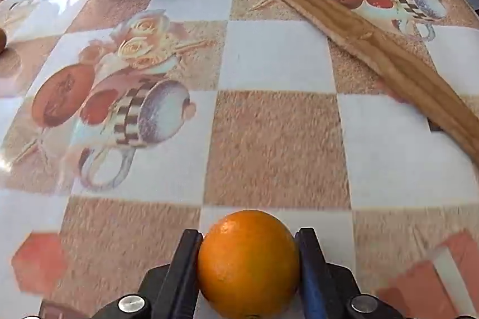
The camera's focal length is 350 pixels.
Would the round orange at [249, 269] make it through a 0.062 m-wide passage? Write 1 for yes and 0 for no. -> 1
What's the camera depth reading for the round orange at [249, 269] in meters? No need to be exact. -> 0.09
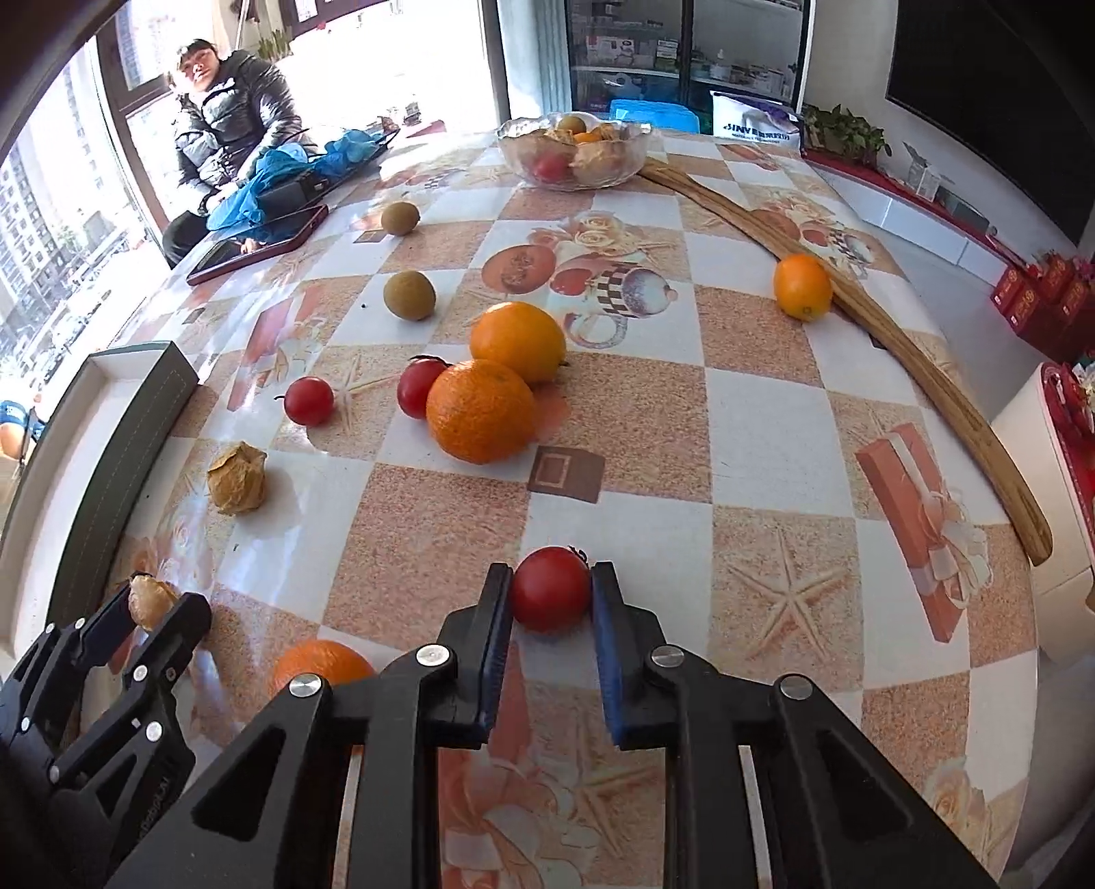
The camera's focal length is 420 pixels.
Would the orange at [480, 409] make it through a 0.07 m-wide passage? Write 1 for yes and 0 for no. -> 1
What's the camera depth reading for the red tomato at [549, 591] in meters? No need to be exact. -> 0.11
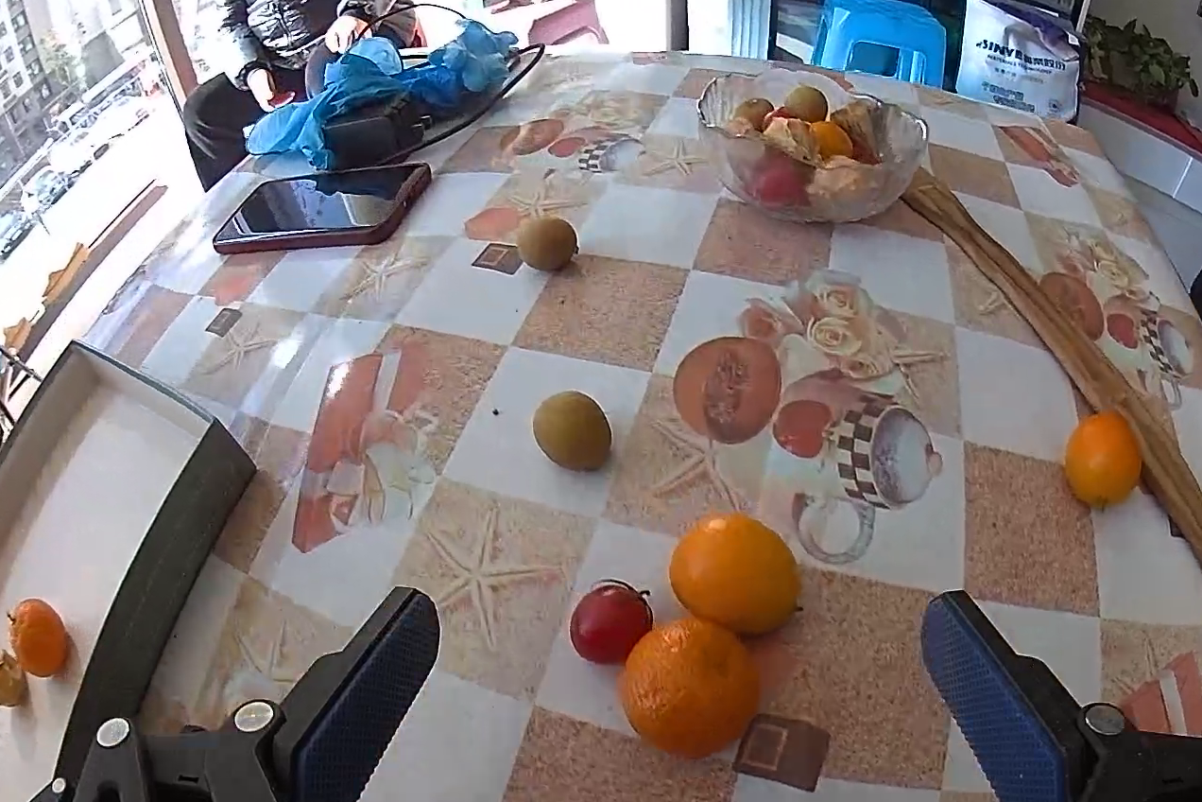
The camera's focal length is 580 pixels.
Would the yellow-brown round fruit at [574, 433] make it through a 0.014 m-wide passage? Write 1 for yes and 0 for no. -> 0
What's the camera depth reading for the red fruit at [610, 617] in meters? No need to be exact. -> 0.15
